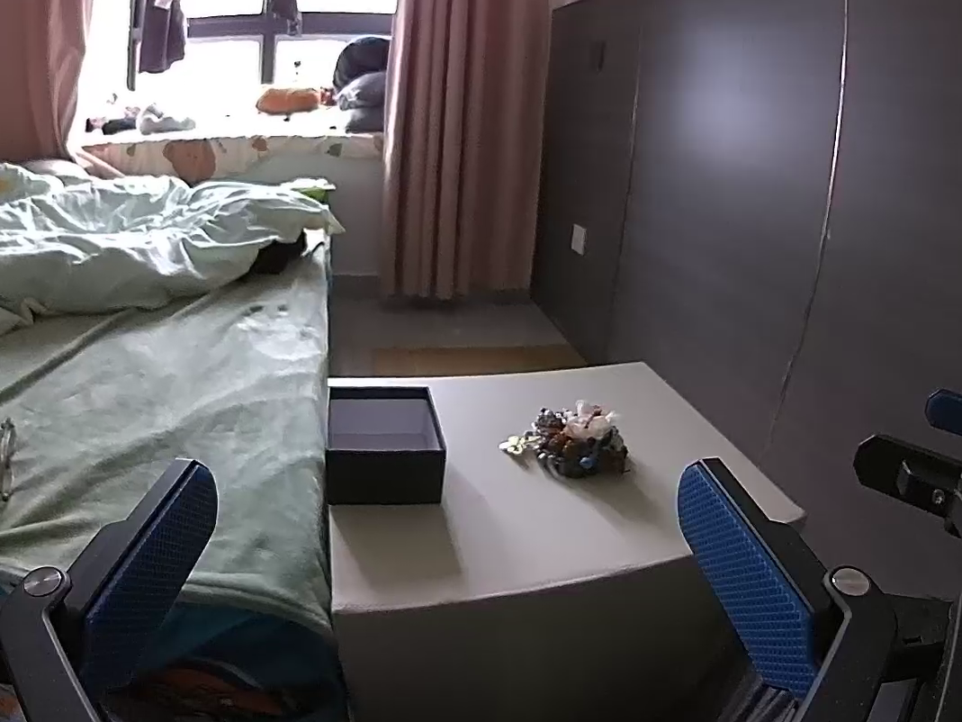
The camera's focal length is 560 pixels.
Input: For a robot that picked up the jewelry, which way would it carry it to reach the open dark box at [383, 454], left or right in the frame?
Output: left
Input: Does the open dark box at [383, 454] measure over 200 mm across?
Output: no
